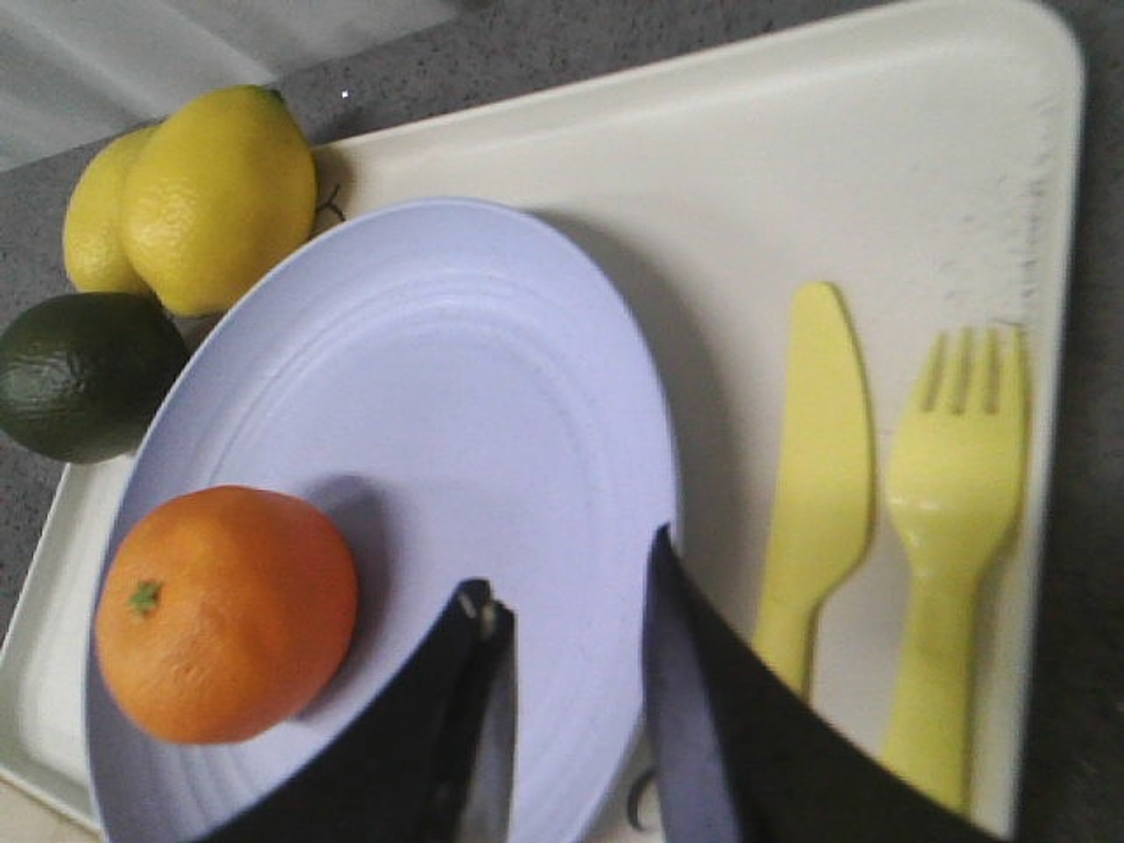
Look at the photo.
<question>How broad is the orange at pixel <223, 622> (m)? Format: JSON</question>
<answer>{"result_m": 0.07}</answer>
<question>Looking at this photo, what's the depth of the orange at pixel <223, 622> (m)? Format: JSON</question>
<answer>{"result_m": 0.22}</answer>
<question>How far does the plate at pixel <439, 376> lie from the point of view of this shot (m)? Format: JSON</question>
<answer>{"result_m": 0.28}</answer>
